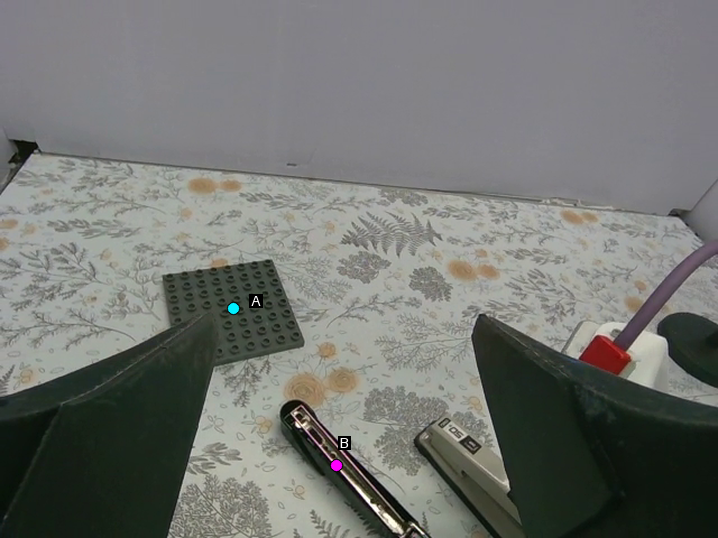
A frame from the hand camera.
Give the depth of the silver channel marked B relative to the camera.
Its depth is about 36.2 centimetres.
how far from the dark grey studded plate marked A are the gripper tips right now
35.2 centimetres from the fingertips.
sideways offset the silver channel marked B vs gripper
About 1.0 centimetres to the left.
